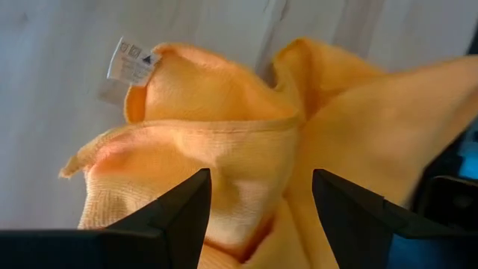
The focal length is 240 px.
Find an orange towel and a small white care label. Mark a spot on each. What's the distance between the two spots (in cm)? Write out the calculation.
Orange towel: pixel (354, 120), depth ≈ 13.4 cm
Small white care label: pixel (133, 60), depth ≈ 11.9 cm
Gap across the image ≈ 12.0 cm
Depth gap = 13.4 − 11.9 = 1.5 cm
Total distance = √(gap across the image² + depth gap²) = √(12.0² + 1.5²) = 12.1 cm
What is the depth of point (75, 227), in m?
0.156
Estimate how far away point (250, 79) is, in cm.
12.4
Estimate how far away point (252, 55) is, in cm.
15.9
